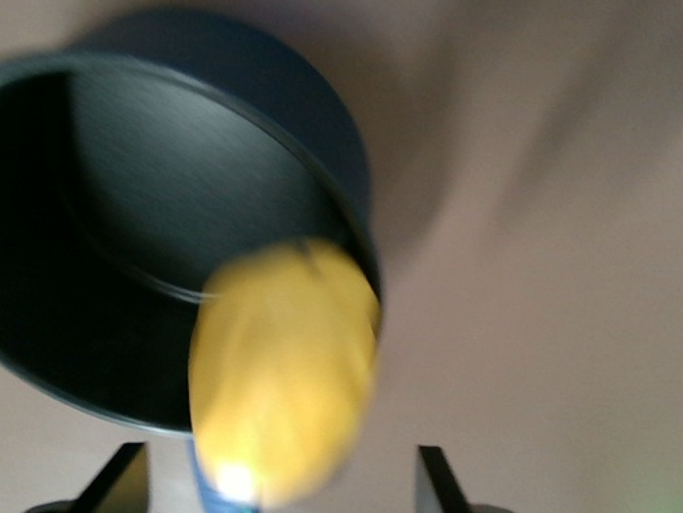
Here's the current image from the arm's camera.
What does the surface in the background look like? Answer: It is a plain, pale pinkish-beige surface with soft shadows on it.
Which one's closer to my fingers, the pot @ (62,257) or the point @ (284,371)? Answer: The point @ (284,371) is closer.
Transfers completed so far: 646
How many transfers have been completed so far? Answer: 646 transfers
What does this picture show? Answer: A blurry yellow rounded object is at the edge of a dark round pot, above a plain pale surface, with two gripper tips at the bottom of the view.
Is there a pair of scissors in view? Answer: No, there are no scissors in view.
